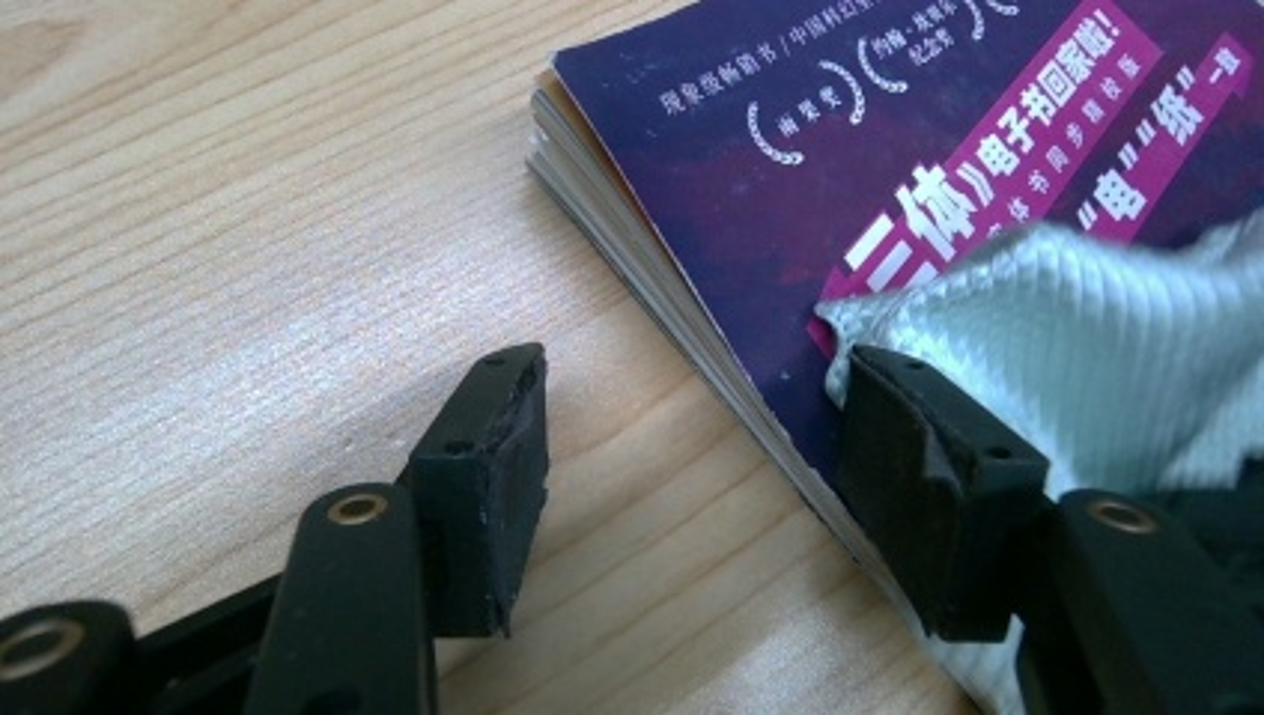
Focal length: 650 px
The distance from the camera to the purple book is 116 millimeters.
